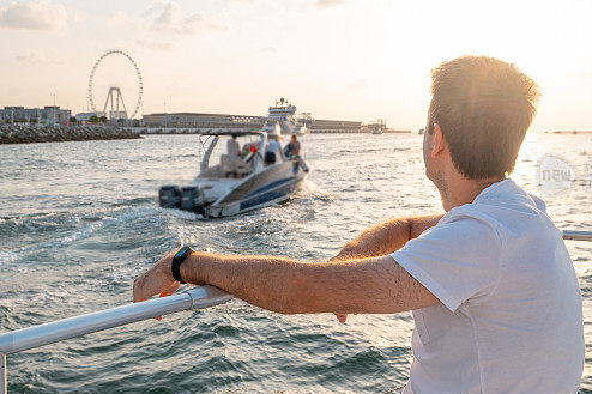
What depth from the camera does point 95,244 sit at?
1293 cm

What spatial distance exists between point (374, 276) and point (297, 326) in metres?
7.03

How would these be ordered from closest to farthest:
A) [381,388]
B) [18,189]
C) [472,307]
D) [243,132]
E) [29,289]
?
[472,307], [381,388], [29,289], [243,132], [18,189]

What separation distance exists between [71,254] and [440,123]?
1170cm

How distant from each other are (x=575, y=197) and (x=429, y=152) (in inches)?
1154

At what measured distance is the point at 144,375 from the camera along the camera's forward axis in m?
6.46

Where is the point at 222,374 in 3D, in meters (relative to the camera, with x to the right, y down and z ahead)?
(-0.83, 2.02, 6.59)

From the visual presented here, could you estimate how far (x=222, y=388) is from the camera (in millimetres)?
6280

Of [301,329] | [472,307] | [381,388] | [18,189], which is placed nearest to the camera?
[472,307]

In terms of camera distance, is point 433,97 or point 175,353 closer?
point 433,97

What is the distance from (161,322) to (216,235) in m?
6.28

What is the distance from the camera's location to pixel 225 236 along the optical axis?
1444cm

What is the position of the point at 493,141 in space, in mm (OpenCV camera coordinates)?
(512, -143, 1435)

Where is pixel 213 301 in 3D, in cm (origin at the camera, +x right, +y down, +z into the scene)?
(-22, 28, 157)

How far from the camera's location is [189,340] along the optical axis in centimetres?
755

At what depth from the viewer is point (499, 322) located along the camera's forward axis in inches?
51.0

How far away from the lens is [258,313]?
882cm

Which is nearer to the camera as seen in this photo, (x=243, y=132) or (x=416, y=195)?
(x=243, y=132)

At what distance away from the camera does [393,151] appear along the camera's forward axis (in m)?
73.5

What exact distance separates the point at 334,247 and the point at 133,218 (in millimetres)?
6113

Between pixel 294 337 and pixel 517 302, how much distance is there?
21.9ft

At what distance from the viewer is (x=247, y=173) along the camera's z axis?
61.5 ft

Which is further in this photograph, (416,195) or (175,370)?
(416,195)
